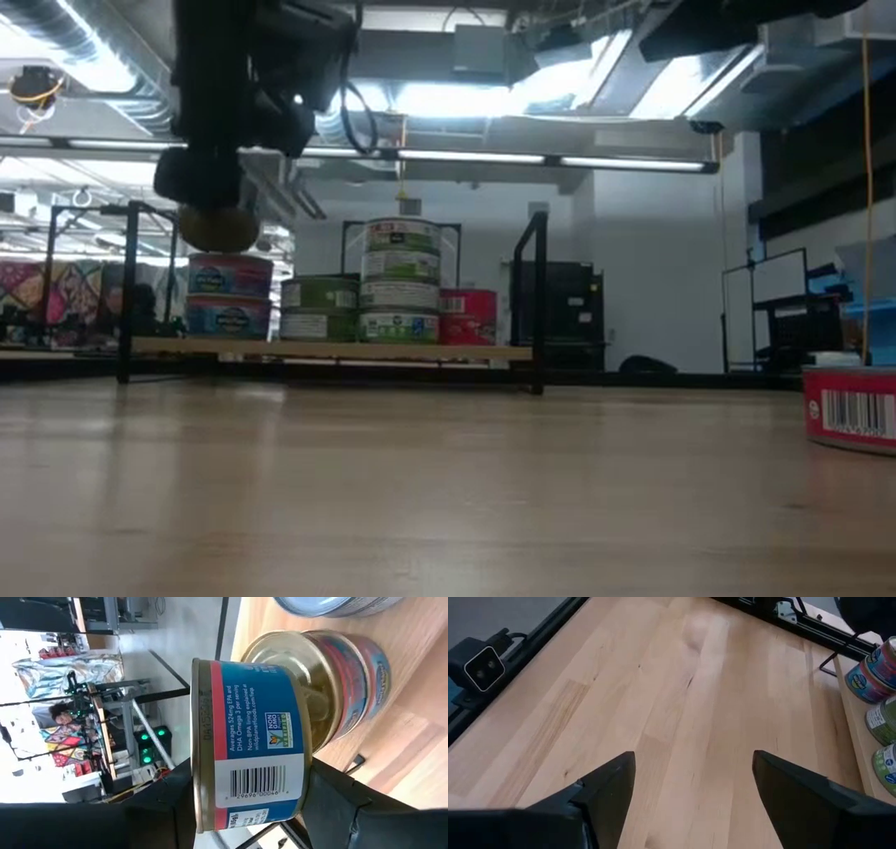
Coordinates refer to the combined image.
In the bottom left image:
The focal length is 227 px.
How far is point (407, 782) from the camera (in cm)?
21.2
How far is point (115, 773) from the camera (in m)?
3.088
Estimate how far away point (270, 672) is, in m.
0.096
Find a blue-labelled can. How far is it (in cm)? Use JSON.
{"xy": [249, 748], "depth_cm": 8.2}
